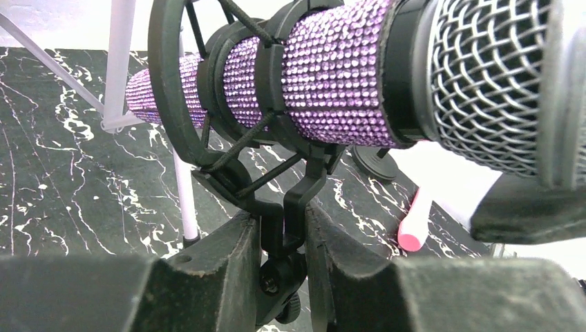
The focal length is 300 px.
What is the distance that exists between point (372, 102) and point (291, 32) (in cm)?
4.1

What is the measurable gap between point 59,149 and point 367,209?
0.45 metres

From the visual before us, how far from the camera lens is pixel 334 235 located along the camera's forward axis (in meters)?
0.10

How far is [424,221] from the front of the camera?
506 mm

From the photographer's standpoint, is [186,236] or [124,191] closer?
[186,236]

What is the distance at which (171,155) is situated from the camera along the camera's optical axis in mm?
407

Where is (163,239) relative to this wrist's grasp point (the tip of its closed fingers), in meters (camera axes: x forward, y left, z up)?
(0.170, 0.131, -0.058)

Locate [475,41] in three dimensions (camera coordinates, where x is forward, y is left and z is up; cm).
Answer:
(6.5, -4.2, 2.8)

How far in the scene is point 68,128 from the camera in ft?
1.19

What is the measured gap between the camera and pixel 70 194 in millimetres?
308

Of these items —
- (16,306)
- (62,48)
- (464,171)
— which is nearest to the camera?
(16,306)

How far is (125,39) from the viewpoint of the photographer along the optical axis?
28.7cm

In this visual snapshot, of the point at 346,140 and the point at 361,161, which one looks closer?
the point at 346,140

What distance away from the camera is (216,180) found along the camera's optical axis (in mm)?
103

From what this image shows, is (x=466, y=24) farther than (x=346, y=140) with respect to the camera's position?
No

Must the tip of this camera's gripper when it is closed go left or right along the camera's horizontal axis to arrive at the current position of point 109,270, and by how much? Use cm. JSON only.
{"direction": "left", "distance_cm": 1.7}

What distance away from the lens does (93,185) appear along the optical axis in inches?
12.83

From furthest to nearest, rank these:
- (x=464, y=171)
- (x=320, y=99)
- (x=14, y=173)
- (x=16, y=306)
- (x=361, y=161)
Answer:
(x=464, y=171)
(x=361, y=161)
(x=14, y=173)
(x=320, y=99)
(x=16, y=306)

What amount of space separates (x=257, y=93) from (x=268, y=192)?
1.120ft

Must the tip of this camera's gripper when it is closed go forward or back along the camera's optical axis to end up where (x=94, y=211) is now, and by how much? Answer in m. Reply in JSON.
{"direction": "forward", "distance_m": 0.156}

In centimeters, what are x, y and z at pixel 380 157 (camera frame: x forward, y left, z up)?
(62.8, -19.5, 2.4)

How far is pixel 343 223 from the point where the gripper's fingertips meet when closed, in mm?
337

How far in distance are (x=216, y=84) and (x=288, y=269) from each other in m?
0.08

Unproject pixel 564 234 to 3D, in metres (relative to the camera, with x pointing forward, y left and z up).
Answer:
(0.063, -0.059, -0.014)

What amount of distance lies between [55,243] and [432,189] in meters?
0.67

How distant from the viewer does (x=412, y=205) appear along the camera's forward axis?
1.860 feet

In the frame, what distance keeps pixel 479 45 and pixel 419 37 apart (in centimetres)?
1.5
